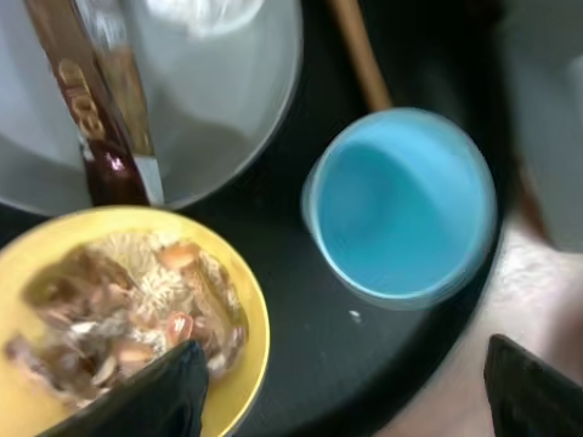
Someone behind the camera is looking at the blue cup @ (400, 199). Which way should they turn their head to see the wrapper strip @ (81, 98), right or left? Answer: left
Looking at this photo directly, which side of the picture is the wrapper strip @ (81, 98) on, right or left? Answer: left
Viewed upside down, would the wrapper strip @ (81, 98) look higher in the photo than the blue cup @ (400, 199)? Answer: no
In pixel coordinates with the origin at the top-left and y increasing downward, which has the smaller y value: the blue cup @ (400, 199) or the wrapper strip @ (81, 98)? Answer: the wrapper strip
